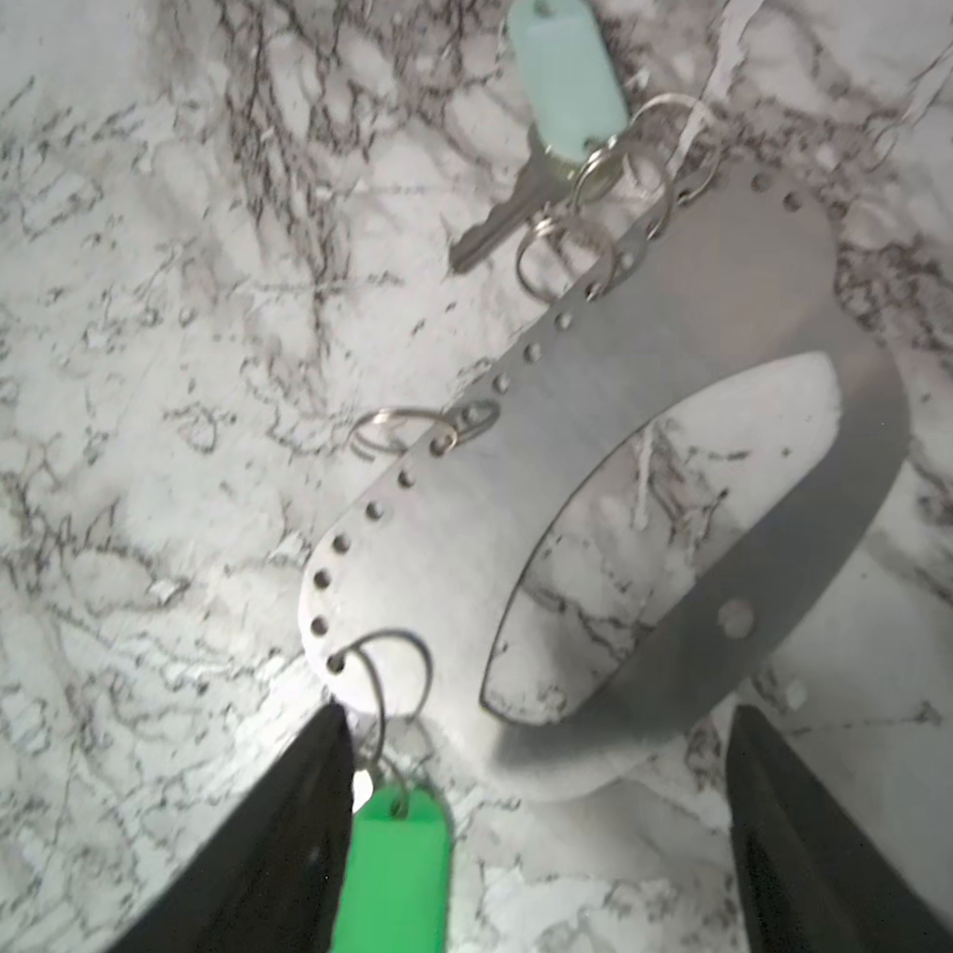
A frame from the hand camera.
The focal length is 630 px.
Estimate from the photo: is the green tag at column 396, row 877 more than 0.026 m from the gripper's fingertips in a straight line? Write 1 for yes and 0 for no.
1
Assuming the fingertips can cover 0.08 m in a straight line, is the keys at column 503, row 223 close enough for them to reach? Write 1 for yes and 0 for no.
0
